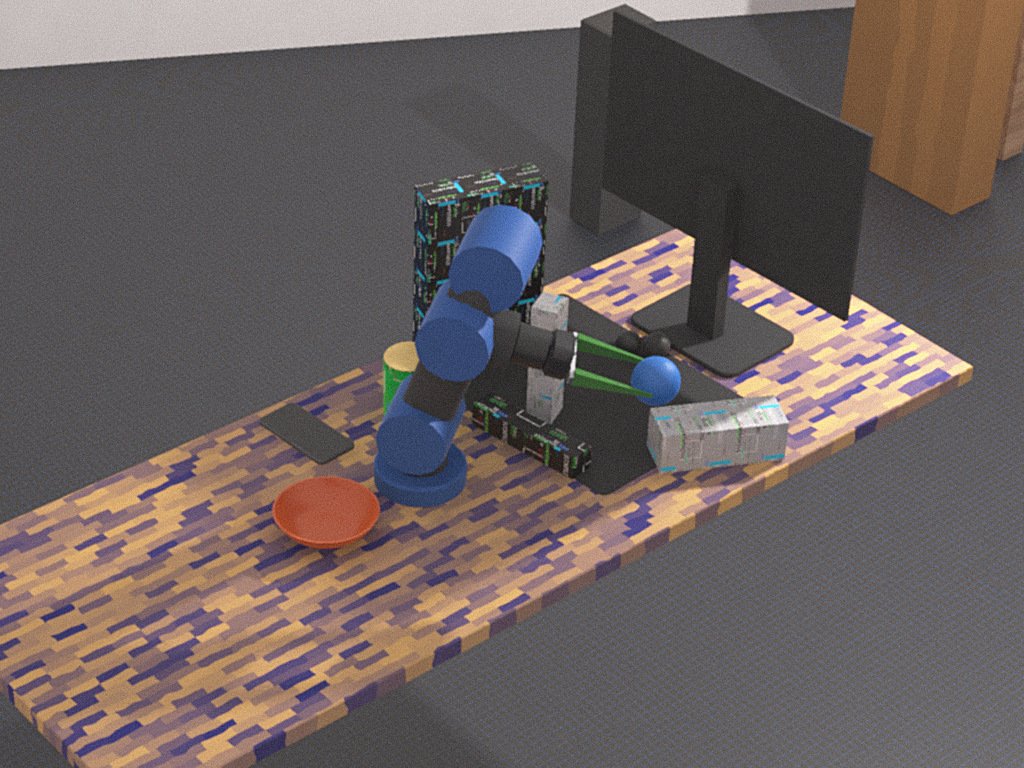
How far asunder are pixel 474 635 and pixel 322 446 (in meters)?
0.45

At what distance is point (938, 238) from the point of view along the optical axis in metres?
5.61

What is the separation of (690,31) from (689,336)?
2869mm

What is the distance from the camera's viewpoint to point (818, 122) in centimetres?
339.6

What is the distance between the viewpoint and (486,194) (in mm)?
3474

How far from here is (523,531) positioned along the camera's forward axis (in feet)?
10.90

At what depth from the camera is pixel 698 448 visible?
11.241ft

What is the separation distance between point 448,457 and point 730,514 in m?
1.44

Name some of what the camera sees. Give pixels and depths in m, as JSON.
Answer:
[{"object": "phone", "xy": [307, 433], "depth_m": 3.477}, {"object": "bowl", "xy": [326, 511], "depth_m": 3.337}]

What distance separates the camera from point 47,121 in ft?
19.41

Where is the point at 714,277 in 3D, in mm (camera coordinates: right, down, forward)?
(309, -163, 3646)

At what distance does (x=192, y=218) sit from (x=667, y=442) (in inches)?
95.05

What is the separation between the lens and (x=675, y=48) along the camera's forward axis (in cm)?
355.4

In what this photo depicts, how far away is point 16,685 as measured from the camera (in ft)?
9.95

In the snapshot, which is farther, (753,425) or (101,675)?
(753,425)

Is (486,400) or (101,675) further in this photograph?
(486,400)

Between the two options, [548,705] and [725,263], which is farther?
[548,705]

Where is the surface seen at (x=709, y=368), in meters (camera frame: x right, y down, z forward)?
(0.302, -0.024, 3.651)
